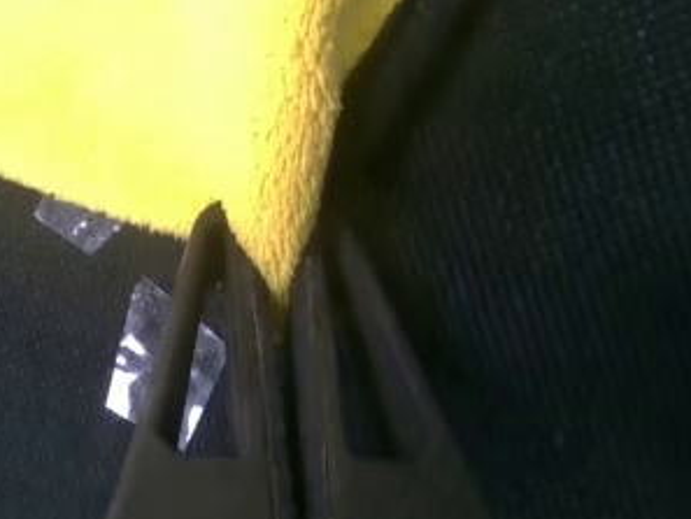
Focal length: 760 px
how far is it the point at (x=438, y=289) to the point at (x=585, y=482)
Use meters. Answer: Close to 0.038 meters.
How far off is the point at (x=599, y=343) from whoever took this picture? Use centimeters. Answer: Roughly 12.2 centimeters from the viewpoint.
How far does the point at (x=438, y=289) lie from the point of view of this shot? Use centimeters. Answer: It's roughly 12.3 centimeters from the lens.
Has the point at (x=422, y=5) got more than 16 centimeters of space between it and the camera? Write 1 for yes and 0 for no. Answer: 0
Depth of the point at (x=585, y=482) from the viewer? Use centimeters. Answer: I'd say 12.6 centimeters.
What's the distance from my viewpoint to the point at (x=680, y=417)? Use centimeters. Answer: Looks like 12.3 centimeters.
